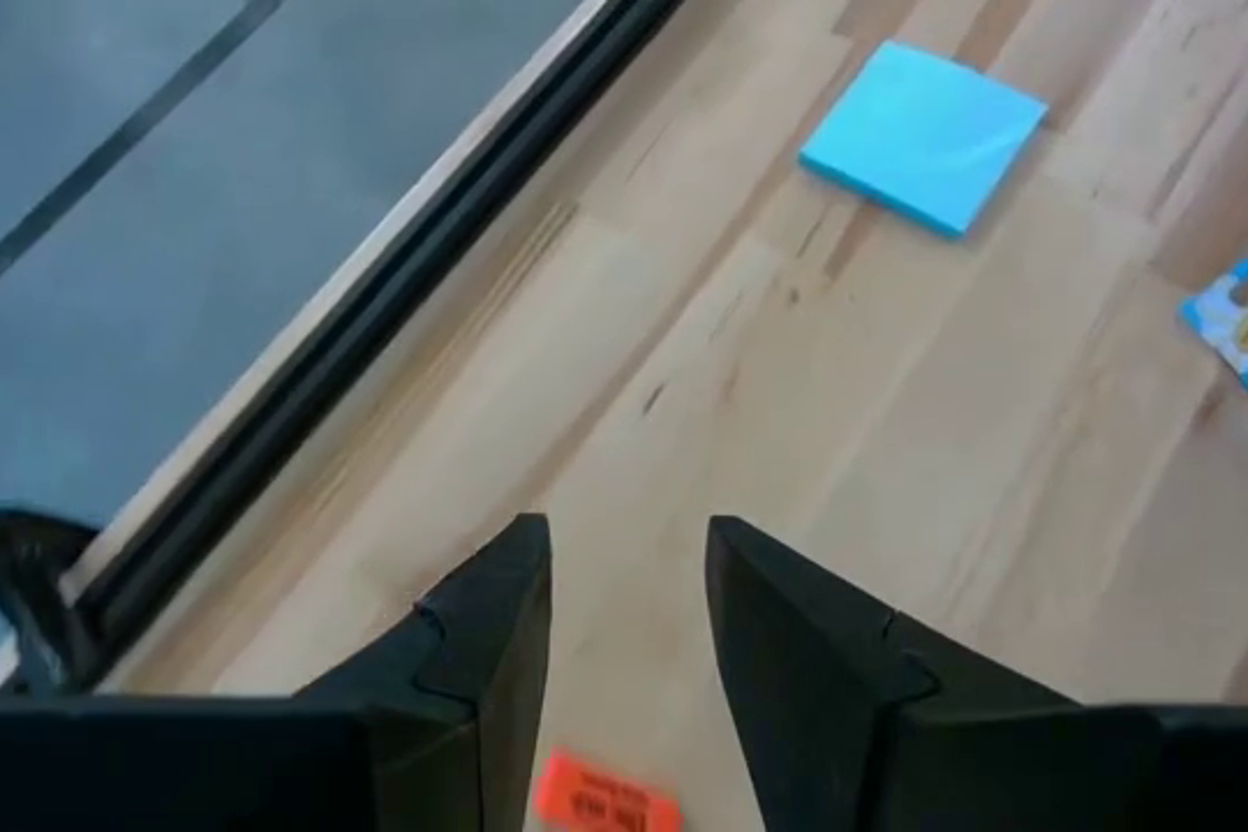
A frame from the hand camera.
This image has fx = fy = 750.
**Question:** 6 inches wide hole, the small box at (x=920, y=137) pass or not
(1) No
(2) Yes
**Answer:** (2) Yes

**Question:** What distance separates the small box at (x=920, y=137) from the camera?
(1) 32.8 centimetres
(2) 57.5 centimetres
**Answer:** (1) 32.8 centimetres

